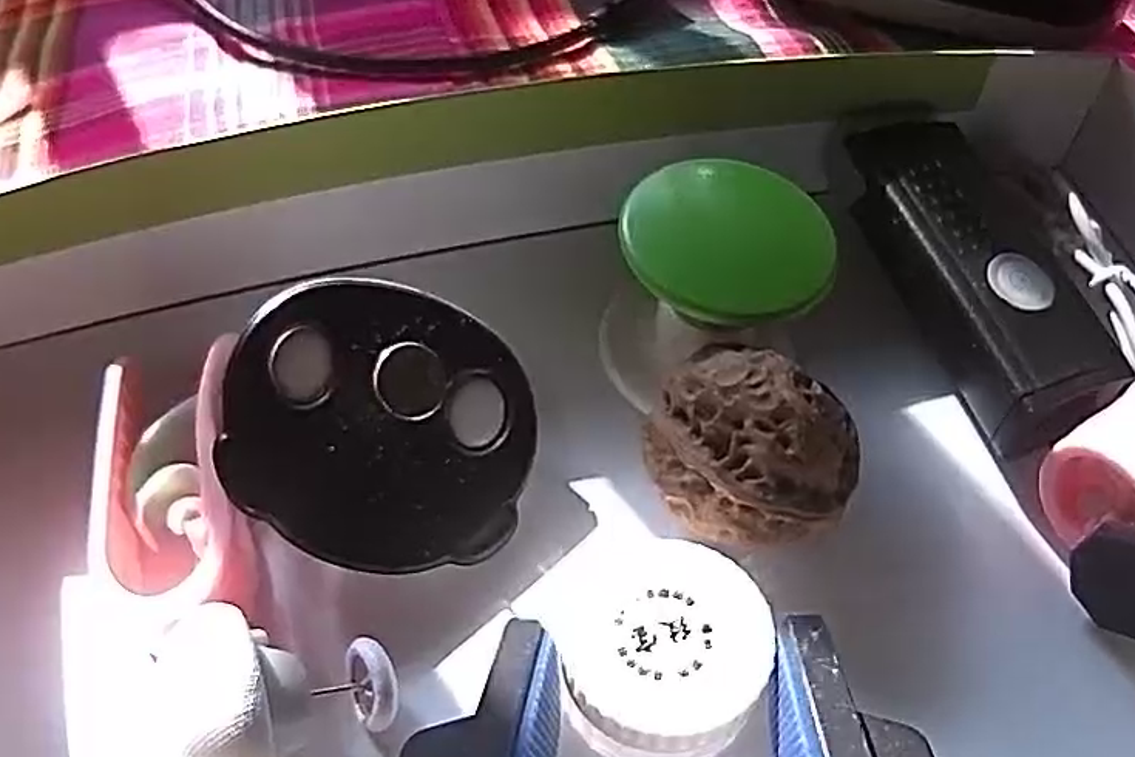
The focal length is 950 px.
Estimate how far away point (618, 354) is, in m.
0.163
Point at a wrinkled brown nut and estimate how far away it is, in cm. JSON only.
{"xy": [751, 450], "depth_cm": 12.7}
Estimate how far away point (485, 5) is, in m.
0.224
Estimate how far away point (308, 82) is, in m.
0.196
